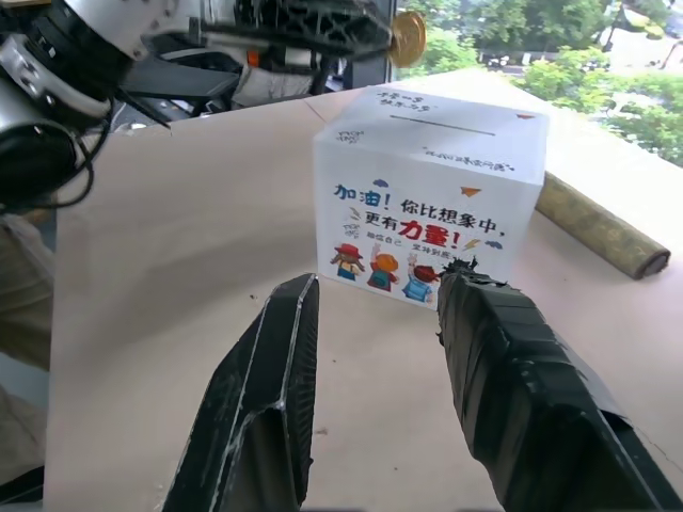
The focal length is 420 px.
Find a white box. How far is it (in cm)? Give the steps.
Location: (428, 180)
Edge pixels: (315, 182), (529, 217)
Apparent size = sqrt((529 - 315)^2 + (217 - 182)^2) = 217 px
Real size ≈ 16.2 cm
Depth = focal length * real size / apparent size = 420 * 16.2 / 217 = 31.4 cm
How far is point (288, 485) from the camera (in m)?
0.064
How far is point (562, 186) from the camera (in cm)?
43.3
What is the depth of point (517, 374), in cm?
6.1
